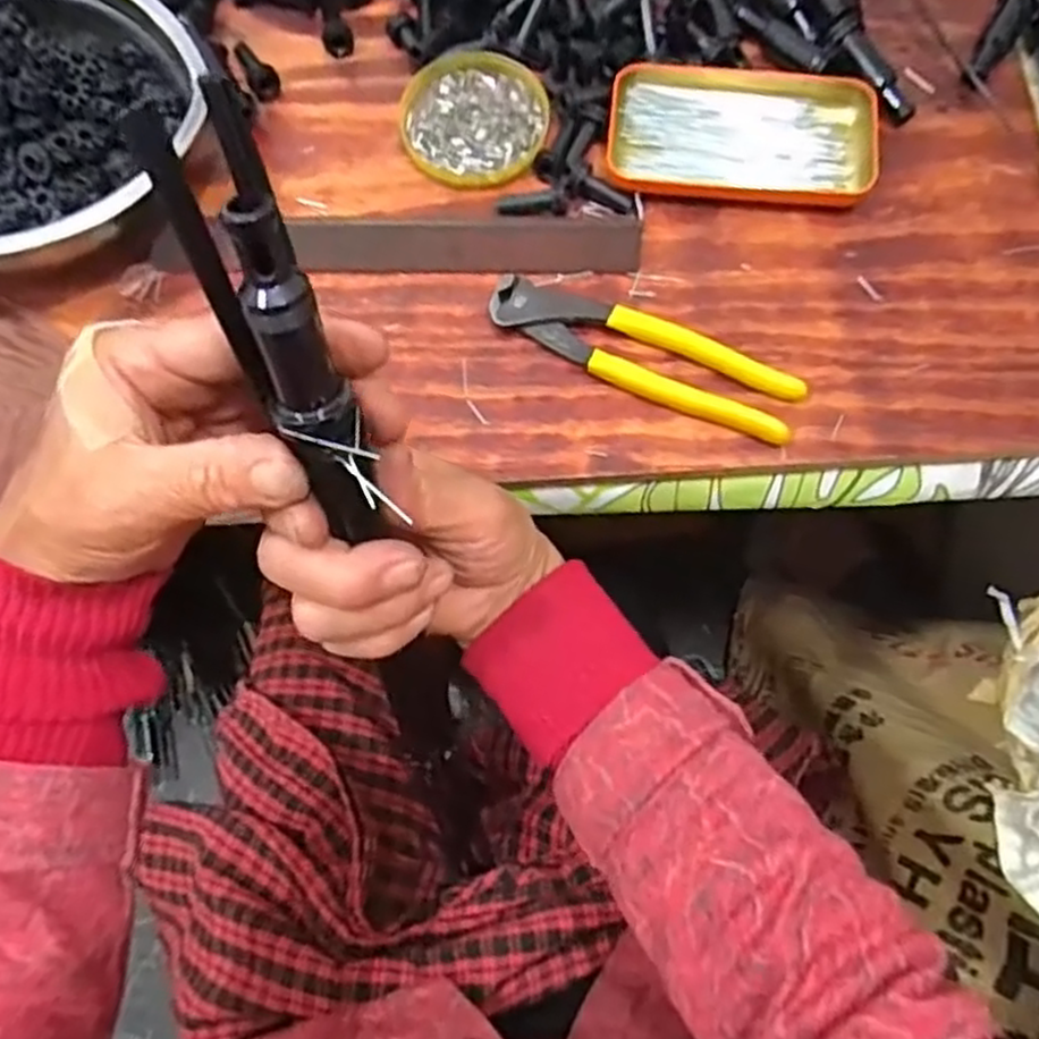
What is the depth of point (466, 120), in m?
0.470
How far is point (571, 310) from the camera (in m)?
0.418
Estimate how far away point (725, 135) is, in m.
0.452
